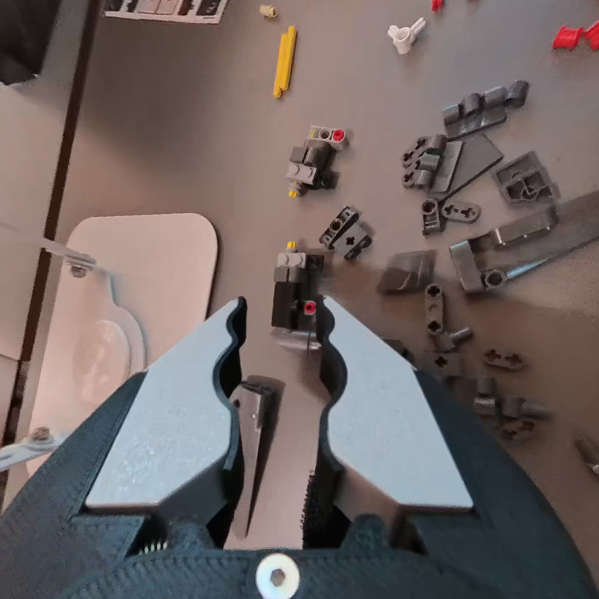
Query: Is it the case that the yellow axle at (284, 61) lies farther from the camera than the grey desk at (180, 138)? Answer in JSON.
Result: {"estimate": false}
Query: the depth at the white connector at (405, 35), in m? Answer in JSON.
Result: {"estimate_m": 0.198}
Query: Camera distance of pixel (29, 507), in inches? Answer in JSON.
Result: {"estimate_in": 2.2}
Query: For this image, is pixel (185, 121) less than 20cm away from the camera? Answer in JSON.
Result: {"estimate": false}
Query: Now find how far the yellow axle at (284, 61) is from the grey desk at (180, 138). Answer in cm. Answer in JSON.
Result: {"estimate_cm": 9.0}
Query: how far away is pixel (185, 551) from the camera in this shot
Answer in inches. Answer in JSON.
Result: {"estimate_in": 1.9}
